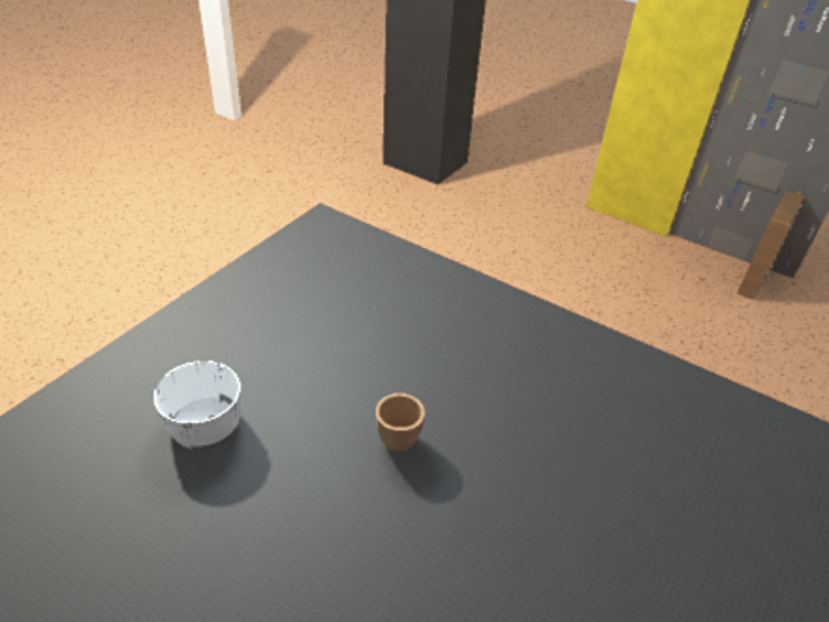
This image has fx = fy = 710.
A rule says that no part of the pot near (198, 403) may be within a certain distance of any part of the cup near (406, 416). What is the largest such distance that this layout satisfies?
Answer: 193 mm
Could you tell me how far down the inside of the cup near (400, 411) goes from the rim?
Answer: 61 mm
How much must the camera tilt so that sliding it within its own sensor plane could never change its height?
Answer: 49 deg
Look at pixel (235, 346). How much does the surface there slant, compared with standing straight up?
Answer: 90 deg
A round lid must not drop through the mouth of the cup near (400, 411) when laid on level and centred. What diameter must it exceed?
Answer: 59 mm
